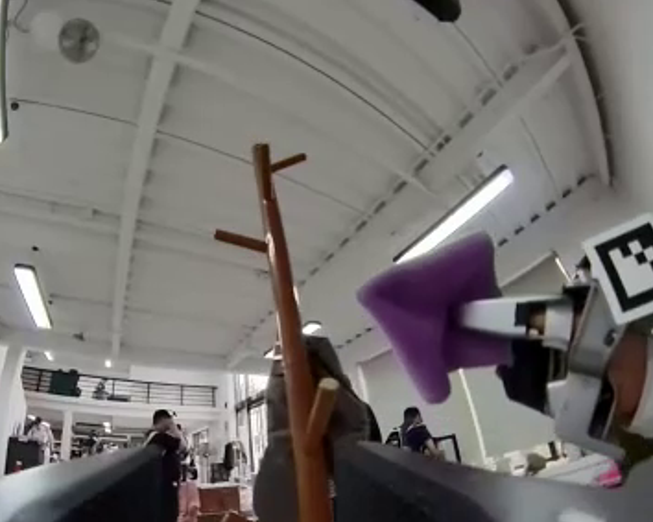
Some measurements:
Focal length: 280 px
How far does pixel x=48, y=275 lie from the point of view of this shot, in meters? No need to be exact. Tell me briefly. It's about 1.9 metres away.
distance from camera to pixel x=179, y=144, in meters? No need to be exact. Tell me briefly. About 1.6 metres from the camera.
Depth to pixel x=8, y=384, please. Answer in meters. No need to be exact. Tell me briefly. It's about 1.8 metres away.
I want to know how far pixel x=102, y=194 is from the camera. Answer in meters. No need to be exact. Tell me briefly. Roughly 1.6 metres.
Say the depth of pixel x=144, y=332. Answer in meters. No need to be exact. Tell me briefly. Estimated at 3.0 metres.
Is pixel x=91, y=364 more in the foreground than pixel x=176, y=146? no
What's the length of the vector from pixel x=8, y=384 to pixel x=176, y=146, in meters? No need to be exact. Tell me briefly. Estimated: 3.7 metres.
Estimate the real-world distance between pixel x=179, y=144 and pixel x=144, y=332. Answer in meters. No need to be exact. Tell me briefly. Around 2.7 metres.
